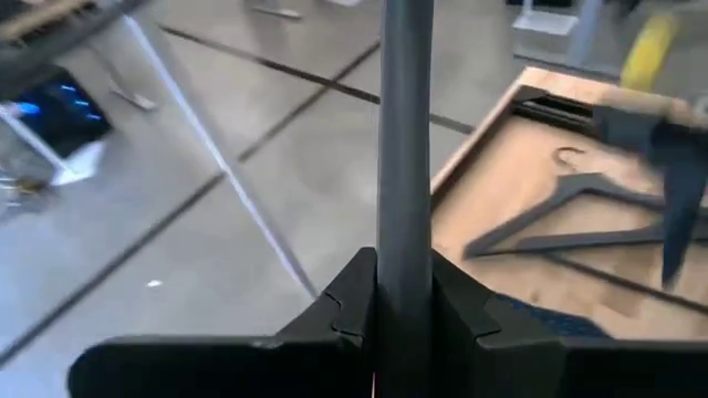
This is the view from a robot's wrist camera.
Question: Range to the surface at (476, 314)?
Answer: 6.5 cm.

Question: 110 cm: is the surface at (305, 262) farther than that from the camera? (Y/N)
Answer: Y.

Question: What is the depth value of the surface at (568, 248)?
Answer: It's 56.3 cm away.

